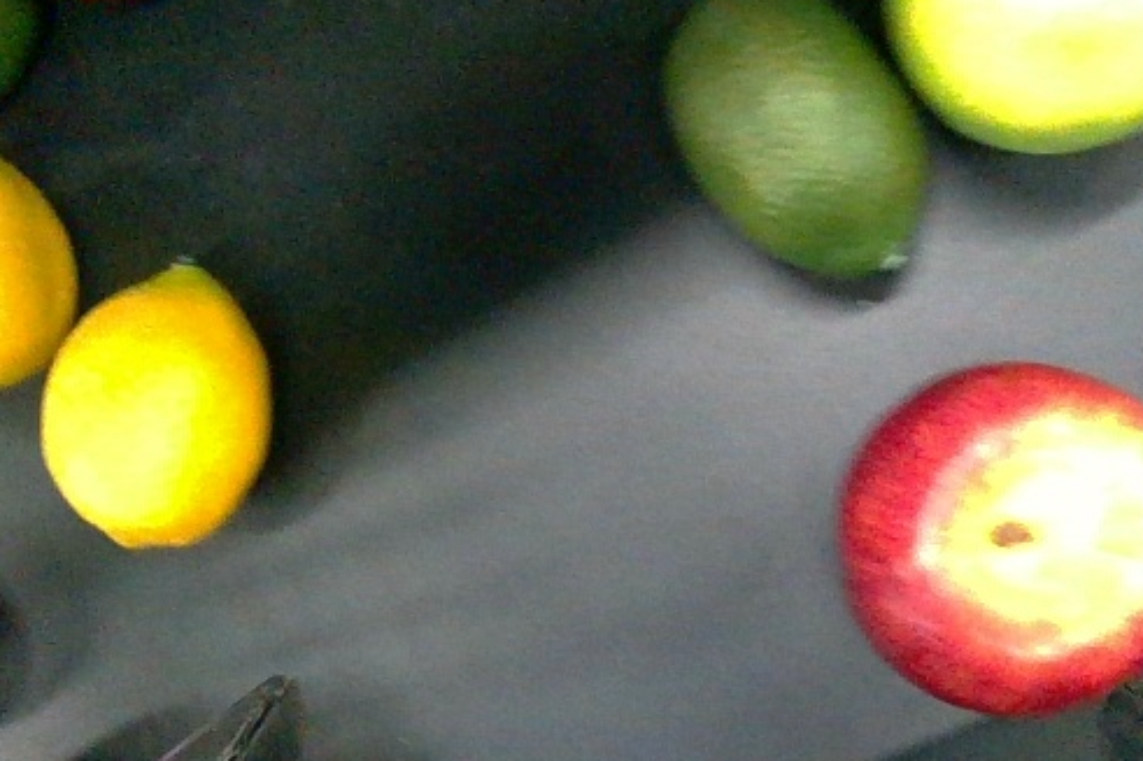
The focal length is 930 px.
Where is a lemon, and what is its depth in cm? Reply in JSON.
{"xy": [157, 406], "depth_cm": 27.3}
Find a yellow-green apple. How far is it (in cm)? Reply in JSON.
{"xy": [1088, 8], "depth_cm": 18.5}
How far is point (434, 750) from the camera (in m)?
0.310
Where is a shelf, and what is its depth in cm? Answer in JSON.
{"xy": [573, 517], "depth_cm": 29.1}
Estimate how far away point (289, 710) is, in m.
0.095
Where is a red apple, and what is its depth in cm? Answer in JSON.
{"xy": [1023, 536], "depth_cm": 19.0}
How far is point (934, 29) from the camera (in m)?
0.204
